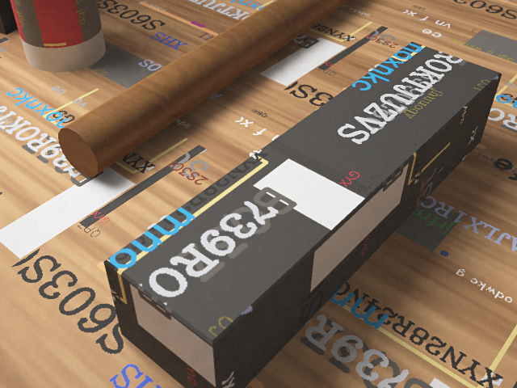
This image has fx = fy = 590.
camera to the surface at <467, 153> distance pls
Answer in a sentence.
The distance from the camera to the surface at <467, 153> is 278 millimetres.

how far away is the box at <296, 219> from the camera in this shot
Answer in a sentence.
Looking through the camera, the box at <296, 219> is about 192 millimetres away.

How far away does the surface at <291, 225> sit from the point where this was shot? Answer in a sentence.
The estimated depth of the surface at <291, 225> from the camera is 190 millimetres.

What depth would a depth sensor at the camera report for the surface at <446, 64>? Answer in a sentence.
In this image, the depth of the surface at <446, 64> is roughly 268 millimetres.

